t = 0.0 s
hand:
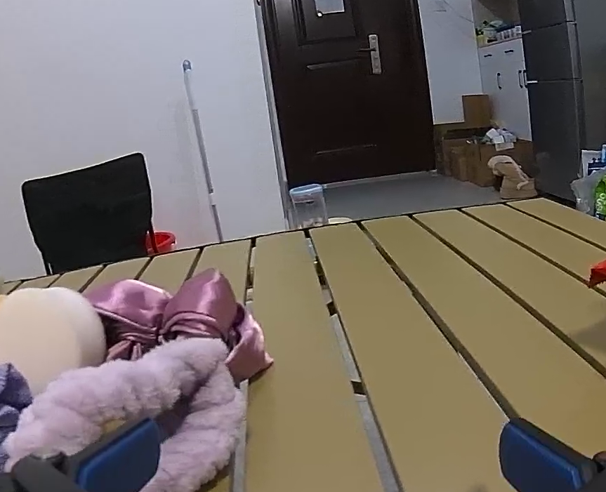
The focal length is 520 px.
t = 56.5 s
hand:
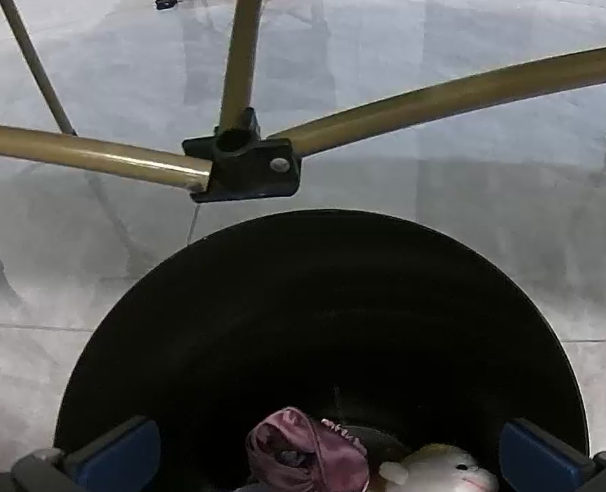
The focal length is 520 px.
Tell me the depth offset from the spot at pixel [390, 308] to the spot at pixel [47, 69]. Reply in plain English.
It's 2.2 feet deeper.
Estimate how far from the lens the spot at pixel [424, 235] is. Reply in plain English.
The spot at pixel [424, 235] sits about 0.8 feet away.
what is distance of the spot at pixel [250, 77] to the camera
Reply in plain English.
0.8 feet from the camera.
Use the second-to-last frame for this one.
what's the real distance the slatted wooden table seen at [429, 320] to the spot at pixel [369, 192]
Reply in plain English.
Roughly 11.2 feet in a straight line.
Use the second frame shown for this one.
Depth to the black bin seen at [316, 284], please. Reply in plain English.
The camera is 0.9 feet from the black bin seen at [316, 284].
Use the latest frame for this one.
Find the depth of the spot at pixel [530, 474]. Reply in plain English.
0.3 feet, roughly.
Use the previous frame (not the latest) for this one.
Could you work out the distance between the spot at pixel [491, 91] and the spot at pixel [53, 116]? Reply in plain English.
Estimated: 10.7 feet.
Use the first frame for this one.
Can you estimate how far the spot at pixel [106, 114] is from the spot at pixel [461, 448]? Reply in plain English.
approx 5.7 feet
